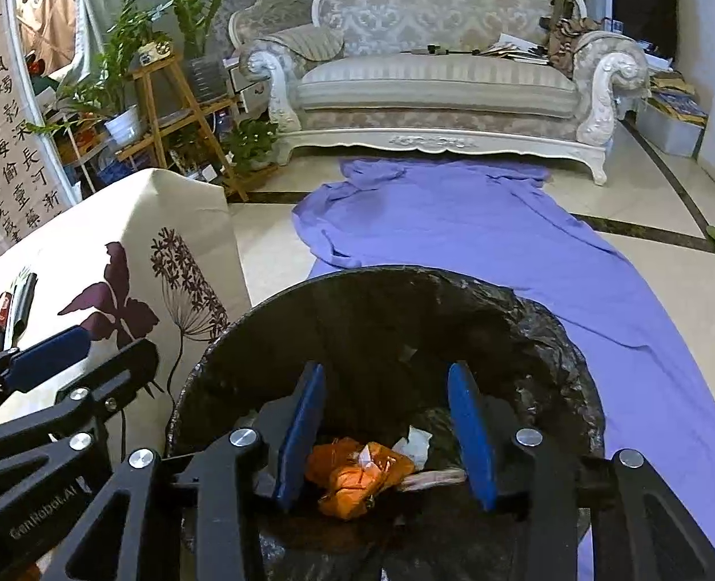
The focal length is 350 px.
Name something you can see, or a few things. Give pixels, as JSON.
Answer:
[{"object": "orange wrapper", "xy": [358, 477]}]

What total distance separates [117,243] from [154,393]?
5.18 inches

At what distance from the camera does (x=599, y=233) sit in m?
1.054

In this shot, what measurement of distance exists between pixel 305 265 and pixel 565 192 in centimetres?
108.3

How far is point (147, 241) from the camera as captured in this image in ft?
0.994

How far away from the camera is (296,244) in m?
1.247

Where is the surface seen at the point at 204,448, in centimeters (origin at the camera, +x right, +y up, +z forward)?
(-10.8, -10.9, 21.1)

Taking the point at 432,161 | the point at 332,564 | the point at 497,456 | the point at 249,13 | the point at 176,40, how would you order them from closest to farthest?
the point at 497,456 < the point at 332,564 < the point at 176,40 < the point at 432,161 < the point at 249,13

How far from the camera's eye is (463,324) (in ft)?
0.863

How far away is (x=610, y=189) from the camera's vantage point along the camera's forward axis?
1237mm

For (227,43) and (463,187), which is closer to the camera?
(463,187)

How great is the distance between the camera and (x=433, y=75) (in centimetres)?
121.9

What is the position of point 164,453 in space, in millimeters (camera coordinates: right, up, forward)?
(-134, -110, 197)

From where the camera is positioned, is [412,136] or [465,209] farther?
[412,136]

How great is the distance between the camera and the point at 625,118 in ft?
6.027

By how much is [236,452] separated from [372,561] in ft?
0.522

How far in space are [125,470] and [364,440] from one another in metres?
0.283

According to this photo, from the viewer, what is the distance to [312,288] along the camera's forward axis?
0.912 ft
